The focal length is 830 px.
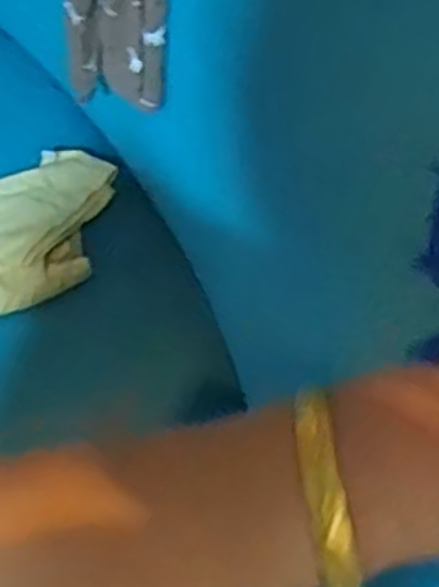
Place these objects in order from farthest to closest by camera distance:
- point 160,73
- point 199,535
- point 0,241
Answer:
point 0,241, point 160,73, point 199,535

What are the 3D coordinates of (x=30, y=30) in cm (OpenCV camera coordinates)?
(-27.1, -37.8, 119.5)

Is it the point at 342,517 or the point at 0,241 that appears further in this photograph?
the point at 0,241

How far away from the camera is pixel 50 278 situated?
2.736ft

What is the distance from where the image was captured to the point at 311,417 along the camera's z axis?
251 mm

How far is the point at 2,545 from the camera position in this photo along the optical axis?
236 mm

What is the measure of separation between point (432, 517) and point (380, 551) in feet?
0.059

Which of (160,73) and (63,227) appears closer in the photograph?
(160,73)

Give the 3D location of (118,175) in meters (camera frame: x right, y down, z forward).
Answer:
(-0.111, -0.131, 0.924)

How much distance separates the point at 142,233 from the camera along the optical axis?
2.783ft

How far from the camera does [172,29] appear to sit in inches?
22.97

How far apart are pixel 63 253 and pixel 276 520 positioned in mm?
646

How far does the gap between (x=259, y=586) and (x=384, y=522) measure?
42mm

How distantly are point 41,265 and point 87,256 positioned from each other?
1.97 inches

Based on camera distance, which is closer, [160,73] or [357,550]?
[357,550]

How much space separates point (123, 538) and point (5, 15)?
1082 millimetres

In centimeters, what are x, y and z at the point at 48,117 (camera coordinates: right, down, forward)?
(-27.0, -28.0, 132.5)

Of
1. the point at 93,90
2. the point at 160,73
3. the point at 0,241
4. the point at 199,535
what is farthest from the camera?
the point at 0,241

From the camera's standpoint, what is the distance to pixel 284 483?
0.244m

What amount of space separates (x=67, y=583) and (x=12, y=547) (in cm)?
1.8

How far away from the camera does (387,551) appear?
0.243 meters

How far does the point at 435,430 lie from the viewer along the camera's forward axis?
0.796 ft

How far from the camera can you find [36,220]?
0.853 metres
